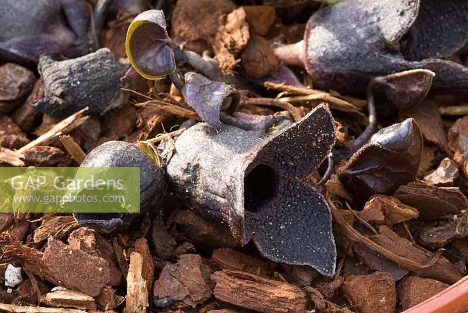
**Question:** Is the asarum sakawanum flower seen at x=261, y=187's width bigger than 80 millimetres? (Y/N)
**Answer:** N.

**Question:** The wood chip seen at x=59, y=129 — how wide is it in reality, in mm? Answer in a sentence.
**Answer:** The breadth of the wood chip seen at x=59, y=129 is about 3 millimetres.

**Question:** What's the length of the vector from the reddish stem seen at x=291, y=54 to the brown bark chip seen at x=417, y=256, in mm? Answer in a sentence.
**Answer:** A straight line from the reddish stem seen at x=291, y=54 to the brown bark chip seen at x=417, y=256 would be 65 millimetres long.

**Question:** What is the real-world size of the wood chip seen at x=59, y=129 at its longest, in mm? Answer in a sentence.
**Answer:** Based on the photo, the length of the wood chip seen at x=59, y=129 is estimated at 20 millimetres.

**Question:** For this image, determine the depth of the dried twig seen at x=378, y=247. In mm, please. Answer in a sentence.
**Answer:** From the lens, the dried twig seen at x=378, y=247 is about 166 millimetres away.

